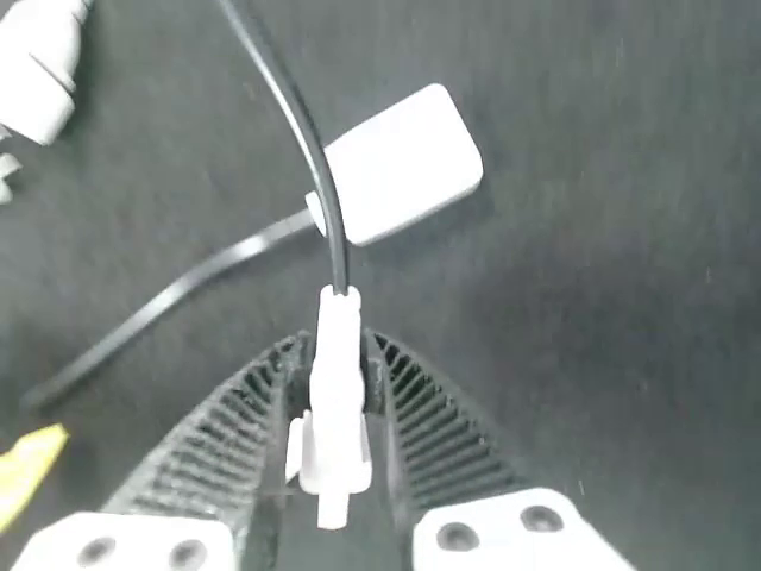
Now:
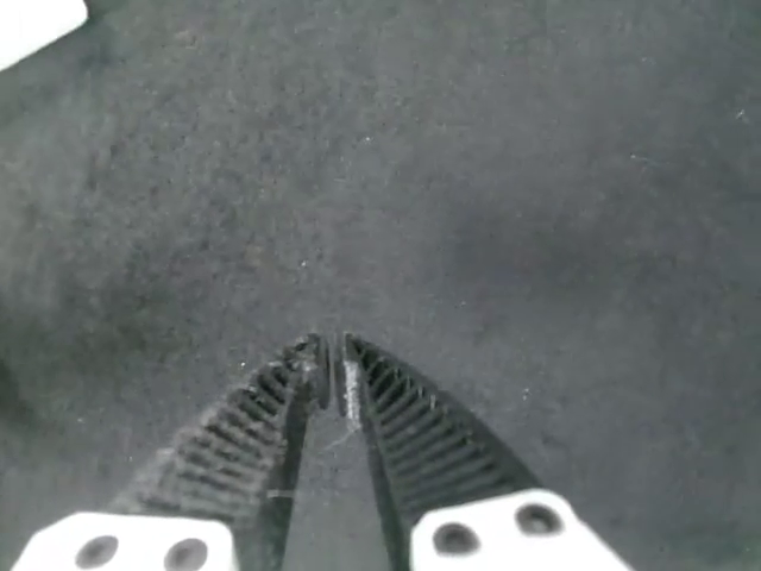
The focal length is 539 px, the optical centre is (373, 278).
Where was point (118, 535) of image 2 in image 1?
on the gripper
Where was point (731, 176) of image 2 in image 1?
out of view
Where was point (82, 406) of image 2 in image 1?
hidden
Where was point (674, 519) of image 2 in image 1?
out of view
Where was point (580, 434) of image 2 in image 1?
out of view
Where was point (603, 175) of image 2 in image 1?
out of view
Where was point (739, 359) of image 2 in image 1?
out of view
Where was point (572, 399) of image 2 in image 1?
out of view
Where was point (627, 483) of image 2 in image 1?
out of view
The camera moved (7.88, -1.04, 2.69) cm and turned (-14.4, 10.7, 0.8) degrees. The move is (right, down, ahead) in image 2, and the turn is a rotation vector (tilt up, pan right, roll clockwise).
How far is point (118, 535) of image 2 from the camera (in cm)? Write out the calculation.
In image 1: it moves with the camera, so can't triangulate
Depth ≈ 7.4 cm
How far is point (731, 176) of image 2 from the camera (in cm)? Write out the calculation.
In image 1: out of view, so can't triangulate
Depth ≈ 17.2 cm
